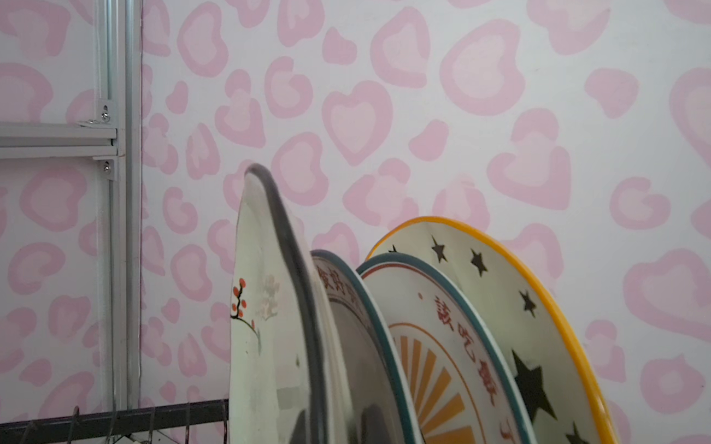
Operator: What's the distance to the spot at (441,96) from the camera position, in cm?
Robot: 33.8
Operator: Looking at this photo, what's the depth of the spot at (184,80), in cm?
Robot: 42.0
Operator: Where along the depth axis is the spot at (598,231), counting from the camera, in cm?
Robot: 31.3
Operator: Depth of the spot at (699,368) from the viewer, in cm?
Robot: 30.3
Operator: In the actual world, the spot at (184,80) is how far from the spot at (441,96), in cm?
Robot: 29.5
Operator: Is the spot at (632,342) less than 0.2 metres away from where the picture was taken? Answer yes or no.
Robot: no
